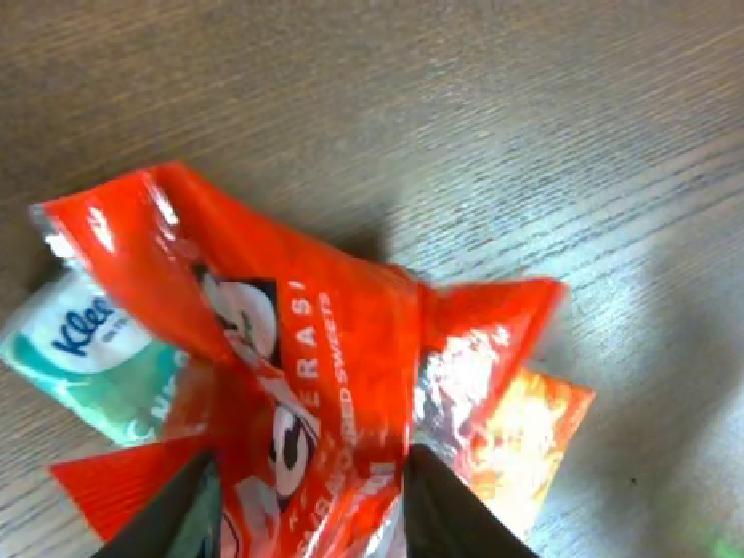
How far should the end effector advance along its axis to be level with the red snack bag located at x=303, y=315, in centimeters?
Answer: Roughly 2.2cm.
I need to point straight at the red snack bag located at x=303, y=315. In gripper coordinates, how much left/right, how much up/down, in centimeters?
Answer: 0.2cm to the left, 2.1cm up.
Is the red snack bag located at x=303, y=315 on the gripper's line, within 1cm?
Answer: Nope.
